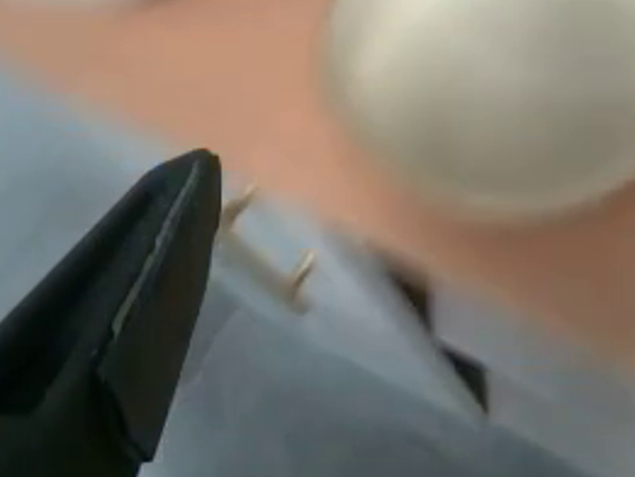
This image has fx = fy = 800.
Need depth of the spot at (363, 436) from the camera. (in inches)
It's about 41.0 in away.
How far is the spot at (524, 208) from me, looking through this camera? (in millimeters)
Looks like 240 mm.
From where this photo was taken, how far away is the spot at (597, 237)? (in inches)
It's 9.3 in away.
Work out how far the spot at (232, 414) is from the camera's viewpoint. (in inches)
That's 44.4 in.
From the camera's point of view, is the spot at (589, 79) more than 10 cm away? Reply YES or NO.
YES
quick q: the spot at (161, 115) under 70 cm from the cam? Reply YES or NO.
YES
